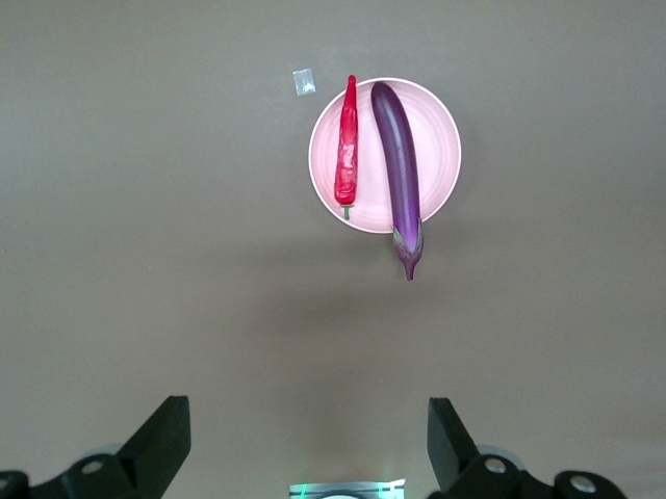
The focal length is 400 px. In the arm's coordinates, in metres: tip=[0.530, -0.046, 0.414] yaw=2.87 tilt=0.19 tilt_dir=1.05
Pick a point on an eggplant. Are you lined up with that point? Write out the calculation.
Eggplant: at (391, 120)
Spot straight below the gripper: (342, 220)
Error right in the image ≈ 0.063 m
Error up in the image ≈ 0.128 m
Image right, in the arm's axes = (cos(yaw), sin(yaw)) = (cos(2.87), sin(2.87)) = (-0.963, 0.268)
Image up, in the arm's axes = (-sin(yaw), cos(yaw)) = (-0.268, -0.963)
Move = error right × image right + error up × image up = 0.063 × (-0.963, 0.268) + 0.128 × (-0.268, -0.963) = (-0.095, -0.106) m
Target = tip + move = (0.530, -0.046) + (-0.095, -0.106) = (0.435, -0.152) m
Length of the move = √((-0.095)² + (-0.106)²) = 0.142 m
Lined up (within 0.02 m)? 0.142 ≥ 0.02, so no
